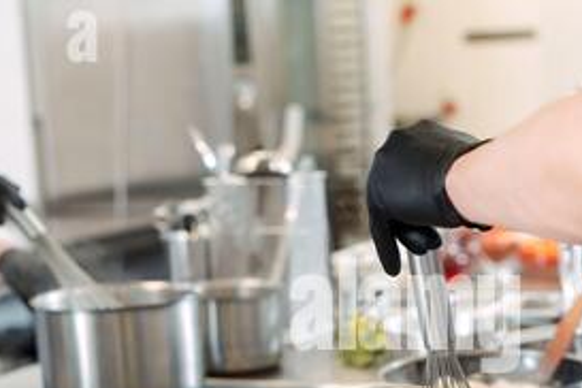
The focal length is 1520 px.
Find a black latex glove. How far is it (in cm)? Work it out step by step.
Pixel: (414, 190)
Edges: (389, 273), (433, 122)
Span in the image = sqrt((433 - 389)^2 + (273 - 122)^2) = 157 px
Physical span ≈ 12.4 cm
Depth = focal length * physical span / span in the image = 1520 * 12.4 / 157 = 120.1 cm
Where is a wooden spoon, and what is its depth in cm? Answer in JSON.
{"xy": [570, 327], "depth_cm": 158.6}
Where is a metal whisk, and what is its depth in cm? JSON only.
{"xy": [442, 372], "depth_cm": 127.9}
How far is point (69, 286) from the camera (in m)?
1.631
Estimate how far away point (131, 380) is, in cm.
152.7
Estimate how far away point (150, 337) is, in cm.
152.2
